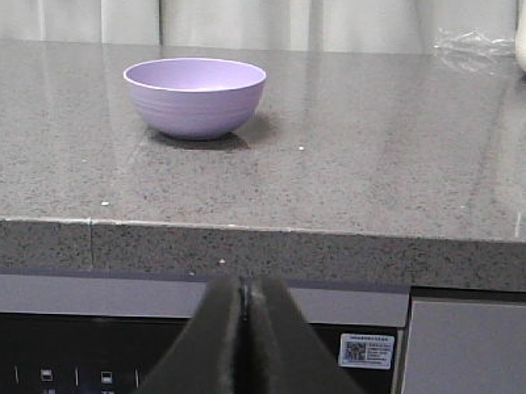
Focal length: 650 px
Is the gripper going to be short of the bowl at (191, 97) even after moving 900 millimeters in the direction it points?
[A] Yes [B] No
=> B
how far left or right do the fingers have to go to be in line with the bowl at (191, 97)
[A] left: 43 millimeters [B] right: 43 millimeters
=> A
